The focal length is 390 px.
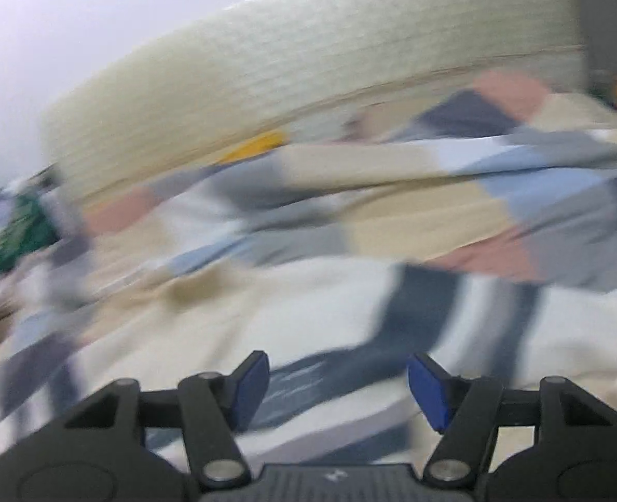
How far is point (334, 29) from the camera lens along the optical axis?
3.076 feet

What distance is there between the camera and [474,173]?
0.587 m

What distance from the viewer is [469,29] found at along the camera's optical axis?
894 mm

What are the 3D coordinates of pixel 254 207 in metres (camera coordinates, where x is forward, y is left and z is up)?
(0.756, 0.108, 0.086)

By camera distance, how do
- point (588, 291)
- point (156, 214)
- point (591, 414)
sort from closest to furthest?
point (591, 414)
point (588, 291)
point (156, 214)

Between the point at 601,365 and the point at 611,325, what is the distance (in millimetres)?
45

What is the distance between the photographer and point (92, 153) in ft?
3.664

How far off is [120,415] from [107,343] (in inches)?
23.61

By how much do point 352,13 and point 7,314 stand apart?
142.9 centimetres

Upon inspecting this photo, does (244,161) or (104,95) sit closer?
(244,161)

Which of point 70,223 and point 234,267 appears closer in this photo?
point 234,267

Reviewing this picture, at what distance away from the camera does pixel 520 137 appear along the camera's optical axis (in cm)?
60.4

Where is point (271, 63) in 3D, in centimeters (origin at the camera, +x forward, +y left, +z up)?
(99.7, 11.2, 52.7)

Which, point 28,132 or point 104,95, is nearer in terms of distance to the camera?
point 104,95

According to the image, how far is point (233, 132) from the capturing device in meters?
1.090

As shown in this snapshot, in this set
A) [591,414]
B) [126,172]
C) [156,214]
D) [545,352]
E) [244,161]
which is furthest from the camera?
[126,172]

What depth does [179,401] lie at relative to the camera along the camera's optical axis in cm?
8.2

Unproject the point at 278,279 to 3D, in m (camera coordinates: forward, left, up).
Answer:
(0.555, 0.043, -0.040)

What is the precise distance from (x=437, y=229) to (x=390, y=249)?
0.078 m

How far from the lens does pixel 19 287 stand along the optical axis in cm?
90.4

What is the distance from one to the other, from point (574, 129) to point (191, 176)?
31.03 inches

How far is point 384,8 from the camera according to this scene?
35.23 inches
